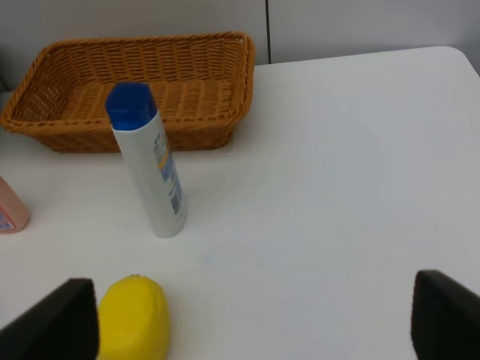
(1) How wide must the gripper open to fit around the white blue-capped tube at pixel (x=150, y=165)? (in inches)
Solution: 1.7
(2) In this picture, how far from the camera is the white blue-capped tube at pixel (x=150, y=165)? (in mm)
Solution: 394
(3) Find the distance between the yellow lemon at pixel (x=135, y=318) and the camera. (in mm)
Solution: 357
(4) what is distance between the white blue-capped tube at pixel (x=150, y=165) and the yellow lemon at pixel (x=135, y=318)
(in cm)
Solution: 12.7
